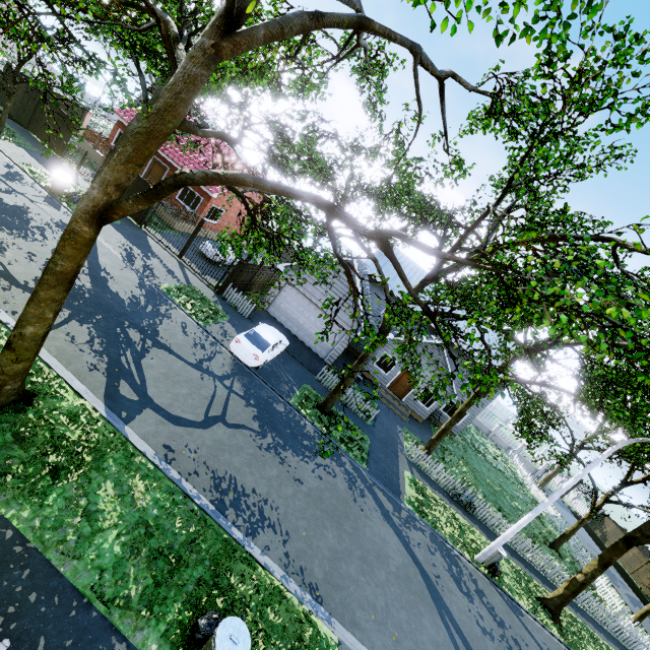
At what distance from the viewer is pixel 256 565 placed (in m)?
7.70

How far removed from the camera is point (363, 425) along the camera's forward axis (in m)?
18.0

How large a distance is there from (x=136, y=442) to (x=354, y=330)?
6.23 m

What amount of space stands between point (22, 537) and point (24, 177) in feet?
58.3

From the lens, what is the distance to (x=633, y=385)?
12.1 metres

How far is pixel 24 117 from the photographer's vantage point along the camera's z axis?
20.7 metres

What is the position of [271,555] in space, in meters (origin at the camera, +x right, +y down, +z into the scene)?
(-1.35, 5.84, 8.25)

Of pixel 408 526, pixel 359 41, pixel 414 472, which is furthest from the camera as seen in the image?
pixel 414 472

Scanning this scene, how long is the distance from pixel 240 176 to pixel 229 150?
27.5 m

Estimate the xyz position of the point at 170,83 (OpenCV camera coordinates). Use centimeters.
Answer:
(-238, -370, 499)

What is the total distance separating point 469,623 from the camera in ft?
36.0

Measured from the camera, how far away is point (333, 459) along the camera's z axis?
1358cm

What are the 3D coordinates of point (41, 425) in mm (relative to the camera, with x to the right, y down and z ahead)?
(-6169, 2174, 7062)

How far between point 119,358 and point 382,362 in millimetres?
18341

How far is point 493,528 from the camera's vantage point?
706 inches

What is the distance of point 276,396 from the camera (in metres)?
14.7

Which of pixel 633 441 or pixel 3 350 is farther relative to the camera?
pixel 633 441

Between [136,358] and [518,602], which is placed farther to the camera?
[518,602]

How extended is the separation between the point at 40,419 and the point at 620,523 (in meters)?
79.0

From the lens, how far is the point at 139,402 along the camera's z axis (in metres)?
9.37

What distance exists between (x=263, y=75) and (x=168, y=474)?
1040 cm

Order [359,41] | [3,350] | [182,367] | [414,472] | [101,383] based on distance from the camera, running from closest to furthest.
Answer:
[3,350]
[101,383]
[359,41]
[182,367]
[414,472]
